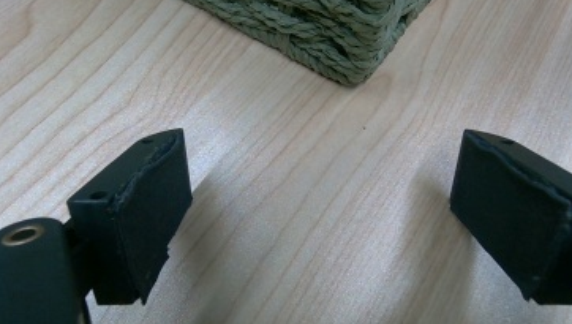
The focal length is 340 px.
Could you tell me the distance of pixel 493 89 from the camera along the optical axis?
117 mm

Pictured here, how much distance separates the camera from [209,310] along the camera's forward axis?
3.55 inches

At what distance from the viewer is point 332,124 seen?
0.368 ft

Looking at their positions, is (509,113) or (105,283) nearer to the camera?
(105,283)

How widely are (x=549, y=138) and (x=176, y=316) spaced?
4.94 inches

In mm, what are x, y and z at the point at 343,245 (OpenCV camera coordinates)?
(16, 24, 96)

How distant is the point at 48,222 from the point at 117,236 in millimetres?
13

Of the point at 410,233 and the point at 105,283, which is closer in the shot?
the point at 105,283

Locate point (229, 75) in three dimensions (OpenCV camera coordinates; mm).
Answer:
(-20, -31, 121)

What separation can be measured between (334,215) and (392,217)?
17mm

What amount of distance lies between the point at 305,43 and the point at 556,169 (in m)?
0.07

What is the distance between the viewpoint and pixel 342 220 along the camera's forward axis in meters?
0.10

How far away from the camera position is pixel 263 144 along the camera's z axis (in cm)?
11.0

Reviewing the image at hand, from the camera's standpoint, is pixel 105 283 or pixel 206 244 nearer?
pixel 105 283

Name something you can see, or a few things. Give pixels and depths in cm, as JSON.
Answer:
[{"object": "basket", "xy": [334, 24], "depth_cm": 9.1}]

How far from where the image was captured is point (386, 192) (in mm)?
102

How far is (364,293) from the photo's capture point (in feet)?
0.30

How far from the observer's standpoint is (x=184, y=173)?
0.289ft
